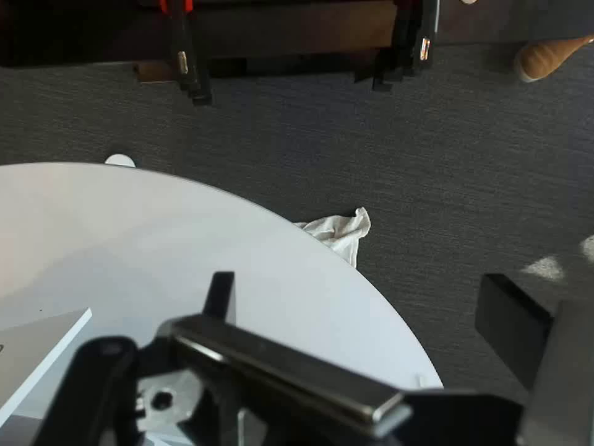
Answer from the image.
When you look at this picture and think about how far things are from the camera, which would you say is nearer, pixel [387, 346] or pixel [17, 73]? Pixel [387, 346], it seems.
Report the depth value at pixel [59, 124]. 116.1 centimetres, roughly.
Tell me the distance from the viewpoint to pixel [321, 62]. 114.2 centimetres from the camera.
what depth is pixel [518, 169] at The camera is 128.4 centimetres from pixel [518, 169].
